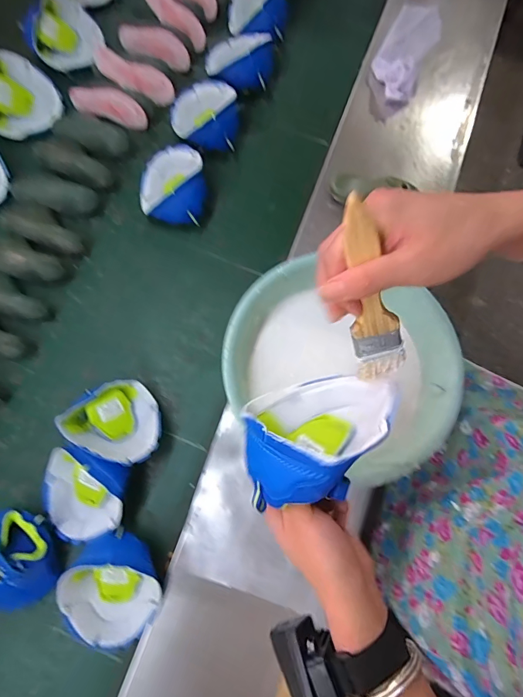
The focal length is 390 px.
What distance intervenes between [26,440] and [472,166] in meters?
1.751

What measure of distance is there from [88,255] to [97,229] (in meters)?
0.051

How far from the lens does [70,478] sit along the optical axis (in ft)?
1.918

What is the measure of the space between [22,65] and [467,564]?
102.6cm

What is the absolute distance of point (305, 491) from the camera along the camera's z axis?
282 millimetres

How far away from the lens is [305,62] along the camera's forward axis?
79.4 centimetres

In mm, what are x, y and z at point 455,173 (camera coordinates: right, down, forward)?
(380, -342, 762)

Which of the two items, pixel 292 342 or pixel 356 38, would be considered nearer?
pixel 292 342

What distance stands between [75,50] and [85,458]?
0.771 meters

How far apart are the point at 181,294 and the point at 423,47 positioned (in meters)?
0.772

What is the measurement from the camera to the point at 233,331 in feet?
1.714

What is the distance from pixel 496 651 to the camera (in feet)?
1.241

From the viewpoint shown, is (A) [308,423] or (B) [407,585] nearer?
(A) [308,423]

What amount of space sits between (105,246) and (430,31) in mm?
823

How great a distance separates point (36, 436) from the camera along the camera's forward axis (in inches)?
24.14

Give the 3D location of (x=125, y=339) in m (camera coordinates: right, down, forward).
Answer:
(-0.229, -0.015, 0.654)

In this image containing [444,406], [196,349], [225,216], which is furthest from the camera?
[225,216]

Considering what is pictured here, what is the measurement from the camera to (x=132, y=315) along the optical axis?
66.6 centimetres

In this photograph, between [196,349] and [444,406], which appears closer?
[444,406]

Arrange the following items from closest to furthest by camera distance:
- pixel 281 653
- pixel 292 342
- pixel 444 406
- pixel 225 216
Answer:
pixel 281 653 → pixel 444 406 → pixel 292 342 → pixel 225 216

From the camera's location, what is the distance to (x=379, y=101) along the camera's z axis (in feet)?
2.539

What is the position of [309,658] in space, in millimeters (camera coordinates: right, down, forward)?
(34, 224, 281)

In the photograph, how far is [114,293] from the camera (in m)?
0.674
